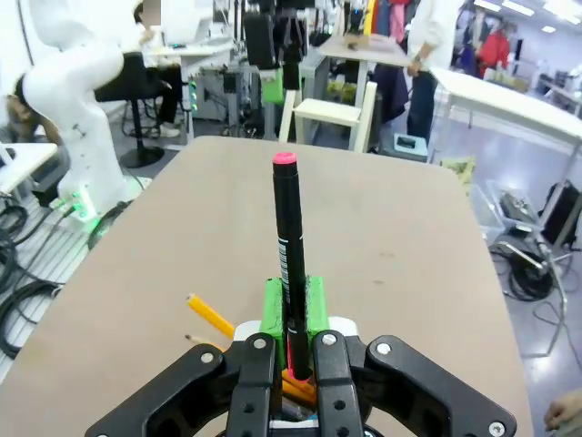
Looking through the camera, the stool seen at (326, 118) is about 1.428 meters away.
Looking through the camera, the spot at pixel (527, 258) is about 1.519 meters away.
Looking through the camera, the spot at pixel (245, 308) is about 0.367 meters away.
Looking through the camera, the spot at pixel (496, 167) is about 2.645 meters away.
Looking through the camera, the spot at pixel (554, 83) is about 3.843 meters away.
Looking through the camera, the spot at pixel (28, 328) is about 0.436 meters away.
